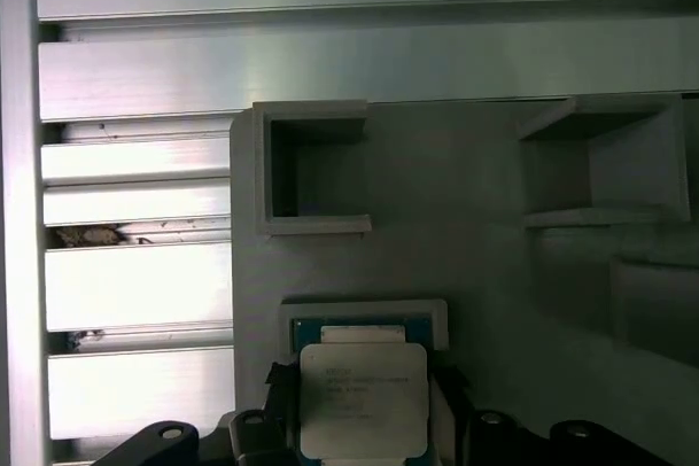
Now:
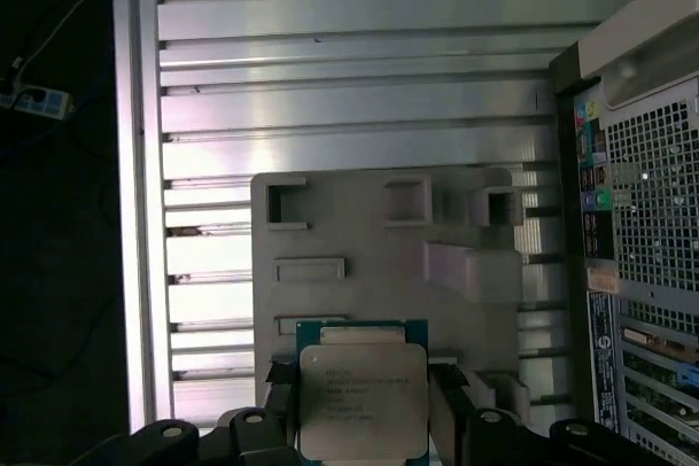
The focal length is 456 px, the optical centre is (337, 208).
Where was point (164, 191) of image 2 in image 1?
[42, 149]
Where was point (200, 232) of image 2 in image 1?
[124, 238]
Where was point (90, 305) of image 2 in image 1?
hidden
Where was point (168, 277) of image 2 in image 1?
[49, 336]
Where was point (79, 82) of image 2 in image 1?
hidden
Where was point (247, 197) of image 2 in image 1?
[220, 163]
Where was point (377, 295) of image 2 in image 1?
[510, 378]
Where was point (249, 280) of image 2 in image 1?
[227, 344]
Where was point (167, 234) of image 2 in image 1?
[48, 241]
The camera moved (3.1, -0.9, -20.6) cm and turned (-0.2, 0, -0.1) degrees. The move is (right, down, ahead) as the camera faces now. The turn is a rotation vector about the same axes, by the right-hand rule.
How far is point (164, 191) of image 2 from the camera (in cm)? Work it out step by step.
Same point in image 1: (42, 149)
Lens distortion: small
With the camera's turn undone = (42, 149) rotated by (0.2, 0, 0.1) degrees = (42, 147)
Disparity in x = 42 - 164 = -122 px
Pixels from centre = 42 - 337 = -295 px
Depth = (focal length * move right - pixels from centre * move ahead) / disparity = (456 * 3.1 - (-295) * (-20.6)) / (-122) = (1413.6 - 6077) / (-122) = -4663.4 / (-122) = 38.2 cm
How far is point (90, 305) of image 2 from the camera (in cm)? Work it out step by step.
Same point in image 1: hidden, so can't triangulate
Depth by eye ~ 117.0 cm
